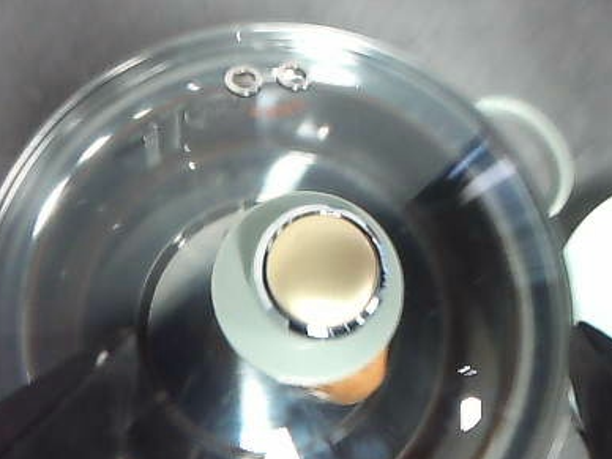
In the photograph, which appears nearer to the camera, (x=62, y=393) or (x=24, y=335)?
(x=62, y=393)

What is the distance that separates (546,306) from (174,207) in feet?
0.620

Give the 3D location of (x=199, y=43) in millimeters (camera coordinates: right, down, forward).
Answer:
(-46, -81, 311)

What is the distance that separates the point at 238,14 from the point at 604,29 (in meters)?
0.279

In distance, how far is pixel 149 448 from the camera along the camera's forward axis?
1.198 ft

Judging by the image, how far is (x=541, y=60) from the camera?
510 mm

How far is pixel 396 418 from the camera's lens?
390mm

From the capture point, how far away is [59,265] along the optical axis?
0.317 metres

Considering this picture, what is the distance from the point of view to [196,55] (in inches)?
12.11

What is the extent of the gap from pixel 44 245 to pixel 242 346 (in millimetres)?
101

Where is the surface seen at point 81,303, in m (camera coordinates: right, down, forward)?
(-0.103, 0.034, 0.345)

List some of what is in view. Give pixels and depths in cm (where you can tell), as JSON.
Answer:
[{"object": "lid knob", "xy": [309, 273], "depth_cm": 24.3}, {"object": "potato", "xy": [349, 382]}]

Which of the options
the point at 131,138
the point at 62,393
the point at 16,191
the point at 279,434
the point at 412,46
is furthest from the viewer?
the point at 412,46

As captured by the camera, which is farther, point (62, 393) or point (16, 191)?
point (16, 191)

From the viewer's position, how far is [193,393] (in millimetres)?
383

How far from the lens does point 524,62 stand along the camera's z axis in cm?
50.8

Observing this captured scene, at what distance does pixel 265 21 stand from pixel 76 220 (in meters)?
0.228

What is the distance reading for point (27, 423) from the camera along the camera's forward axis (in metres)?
0.096
